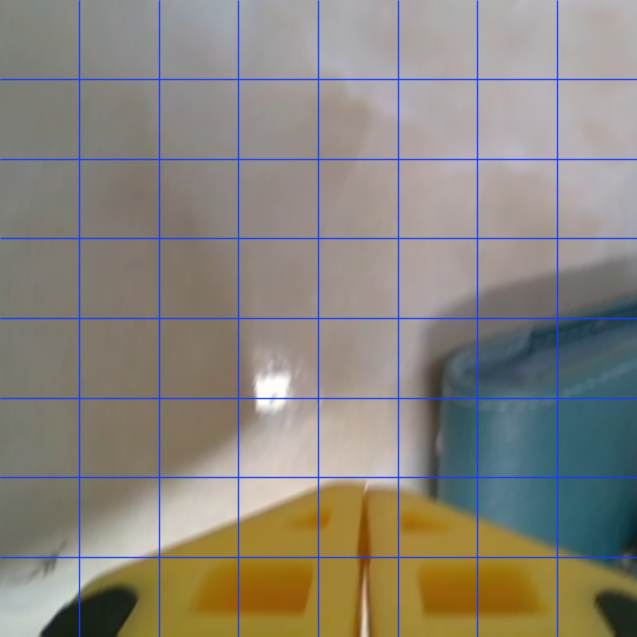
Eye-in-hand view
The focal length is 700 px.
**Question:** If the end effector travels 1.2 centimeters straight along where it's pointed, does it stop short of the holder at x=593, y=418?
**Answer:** Yes

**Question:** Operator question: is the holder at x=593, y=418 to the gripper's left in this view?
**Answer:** No

